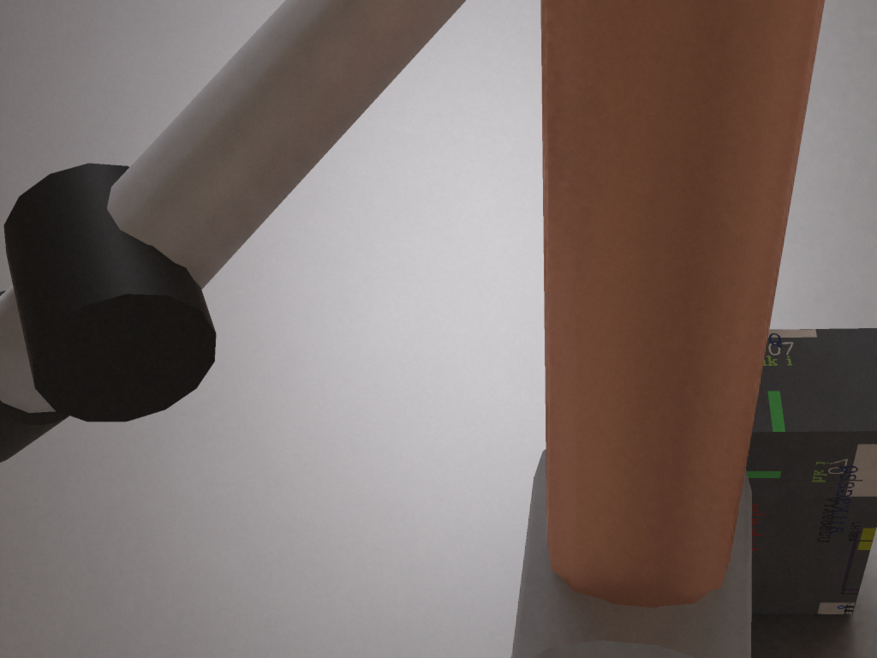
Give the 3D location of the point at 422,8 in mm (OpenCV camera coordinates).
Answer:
(-6, -119, 541)

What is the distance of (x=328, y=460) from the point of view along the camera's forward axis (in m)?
0.896

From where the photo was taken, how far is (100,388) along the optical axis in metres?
0.525

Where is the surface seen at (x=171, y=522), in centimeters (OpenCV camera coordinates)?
(-16.1, 11.7, 87.5)

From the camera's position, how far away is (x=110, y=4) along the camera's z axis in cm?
122.3

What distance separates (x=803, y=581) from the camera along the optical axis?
0.776 metres

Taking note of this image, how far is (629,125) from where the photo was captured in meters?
0.397

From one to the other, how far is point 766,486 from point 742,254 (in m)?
0.299

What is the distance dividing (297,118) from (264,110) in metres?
0.013

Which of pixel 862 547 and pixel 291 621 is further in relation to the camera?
pixel 291 621

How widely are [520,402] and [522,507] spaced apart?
3.12 inches

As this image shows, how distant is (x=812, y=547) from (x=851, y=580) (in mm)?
41

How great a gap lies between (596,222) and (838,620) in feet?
1.469

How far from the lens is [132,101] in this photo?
113.7cm

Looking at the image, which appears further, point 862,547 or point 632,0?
point 862,547

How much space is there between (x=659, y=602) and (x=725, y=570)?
4.2 cm

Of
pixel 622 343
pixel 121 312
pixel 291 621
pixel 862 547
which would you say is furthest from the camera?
pixel 291 621

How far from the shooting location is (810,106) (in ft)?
3.520

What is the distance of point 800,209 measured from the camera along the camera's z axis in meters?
1.005

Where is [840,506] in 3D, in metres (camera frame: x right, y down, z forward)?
(0.200, 0.088, 0.721)

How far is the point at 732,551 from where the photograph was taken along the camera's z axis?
2.053 ft

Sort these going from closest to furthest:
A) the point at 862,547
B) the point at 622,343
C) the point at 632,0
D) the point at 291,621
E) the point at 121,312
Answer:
1. the point at 632,0
2. the point at 622,343
3. the point at 121,312
4. the point at 862,547
5. the point at 291,621

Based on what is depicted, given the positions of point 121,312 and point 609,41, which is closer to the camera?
point 609,41
